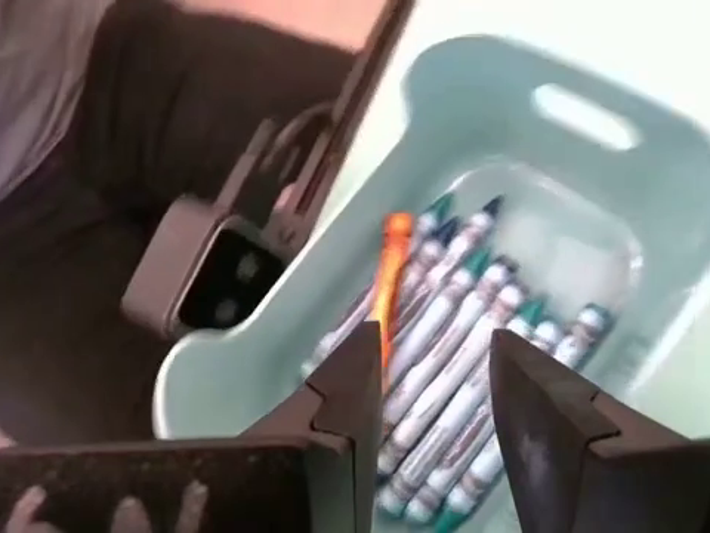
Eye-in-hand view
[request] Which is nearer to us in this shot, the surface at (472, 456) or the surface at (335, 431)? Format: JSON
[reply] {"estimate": "surface at (335, 431)"}
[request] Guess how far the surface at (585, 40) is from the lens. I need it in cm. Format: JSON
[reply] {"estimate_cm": 18.9}
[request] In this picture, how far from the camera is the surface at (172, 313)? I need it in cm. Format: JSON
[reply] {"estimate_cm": 16.2}
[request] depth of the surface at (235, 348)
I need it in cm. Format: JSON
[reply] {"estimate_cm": 16.2}
